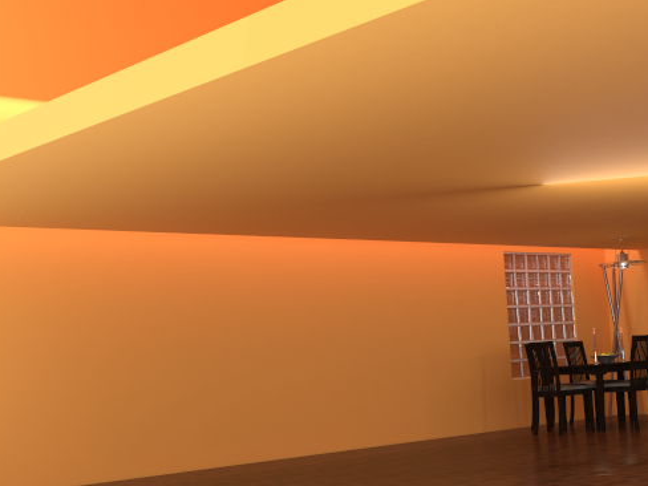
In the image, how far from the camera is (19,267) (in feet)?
26.4

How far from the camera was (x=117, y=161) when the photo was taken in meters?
5.62

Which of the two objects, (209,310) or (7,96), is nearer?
(7,96)

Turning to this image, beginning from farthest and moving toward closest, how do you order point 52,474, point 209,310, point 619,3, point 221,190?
point 209,310 > point 52,474 > point 221,190 > point 619,3

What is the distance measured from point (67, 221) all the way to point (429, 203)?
2299mm

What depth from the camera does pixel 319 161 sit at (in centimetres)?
592

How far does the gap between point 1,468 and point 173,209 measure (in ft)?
6.99

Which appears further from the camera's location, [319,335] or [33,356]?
[319,335]

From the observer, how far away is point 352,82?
14.4ft

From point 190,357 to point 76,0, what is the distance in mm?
2676

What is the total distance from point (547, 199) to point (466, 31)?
166 inches

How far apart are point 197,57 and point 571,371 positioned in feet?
21.6

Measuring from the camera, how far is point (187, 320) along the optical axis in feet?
29.1

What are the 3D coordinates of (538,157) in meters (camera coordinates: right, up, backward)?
(1.12, 0.45, -6.18)

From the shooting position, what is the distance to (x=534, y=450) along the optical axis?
830 cm

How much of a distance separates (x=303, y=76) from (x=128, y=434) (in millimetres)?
4791

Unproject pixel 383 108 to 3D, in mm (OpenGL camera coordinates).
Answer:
(241, 541, -4819)

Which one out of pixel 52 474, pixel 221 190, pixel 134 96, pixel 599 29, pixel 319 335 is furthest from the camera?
pixel 319 335

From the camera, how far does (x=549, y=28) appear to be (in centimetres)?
381

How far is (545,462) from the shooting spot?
7.29 meters

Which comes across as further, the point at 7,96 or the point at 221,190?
the point at 7,96

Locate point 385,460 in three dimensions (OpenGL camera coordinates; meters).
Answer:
(0.45, -1.57, -8.43)

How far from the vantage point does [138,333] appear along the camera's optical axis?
8574 mm
